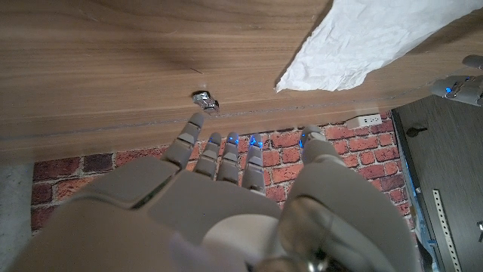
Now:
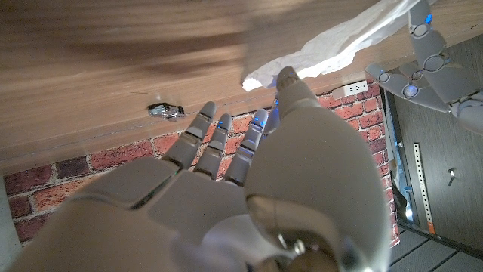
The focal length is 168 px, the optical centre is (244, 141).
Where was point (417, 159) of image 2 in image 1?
[439, 208]
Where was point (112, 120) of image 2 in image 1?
[159, 104]
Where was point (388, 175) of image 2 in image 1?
[408, 216]
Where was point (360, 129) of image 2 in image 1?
[376, 162]
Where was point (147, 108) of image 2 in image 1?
[191, 94]
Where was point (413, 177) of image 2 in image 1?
[437, 230]
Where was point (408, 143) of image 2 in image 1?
[427, 189]
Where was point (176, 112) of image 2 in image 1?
[214, 104]
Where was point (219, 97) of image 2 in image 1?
[251, 98]
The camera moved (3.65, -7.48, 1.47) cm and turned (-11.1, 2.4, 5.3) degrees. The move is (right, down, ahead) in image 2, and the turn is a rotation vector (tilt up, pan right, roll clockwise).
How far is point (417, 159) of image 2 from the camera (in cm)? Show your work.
In image 1: (439, 208)
Lens distortion: small, but non-square pixels can throw off triangulation
Depth by eye ≈ 166.8 cm
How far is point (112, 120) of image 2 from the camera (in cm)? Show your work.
In image 1: (159, 104)
Lens distortion: small
Without the rotation = (159, 104) rotated by (11.1, -2.4, -5.3) degrees = (139, 76)
Shift in y = 76 − 120 = -44 px
Pixels from centre = 76 − 141 = -65 px
Depth = (focal length × move down − pixels from centre × move ahead) / shift = (168 × (-7.48) − (-65) × 1.47) / (-44) = (-1256.64 − (-95.55)) / (-44) = -1161.09 / (-44) = 26.4 cm
